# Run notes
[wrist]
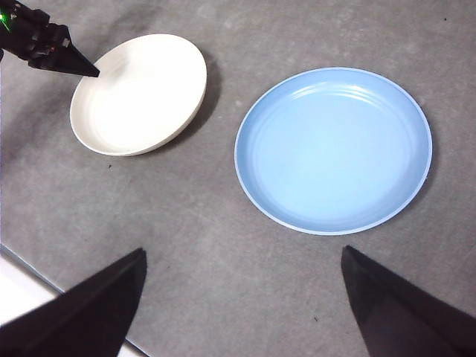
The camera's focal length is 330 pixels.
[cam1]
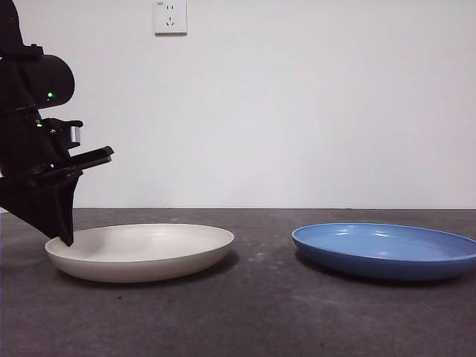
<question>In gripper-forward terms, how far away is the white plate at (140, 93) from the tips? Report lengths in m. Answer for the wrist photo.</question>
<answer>0.378</answer>
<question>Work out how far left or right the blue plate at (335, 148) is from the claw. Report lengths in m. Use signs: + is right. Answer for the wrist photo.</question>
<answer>+0.100</answer>
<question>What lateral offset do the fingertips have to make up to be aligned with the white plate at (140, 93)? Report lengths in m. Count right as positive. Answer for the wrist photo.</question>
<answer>-0.144</answer>
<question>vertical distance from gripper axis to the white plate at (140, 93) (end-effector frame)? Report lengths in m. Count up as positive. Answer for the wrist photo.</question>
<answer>+0.012</answer>
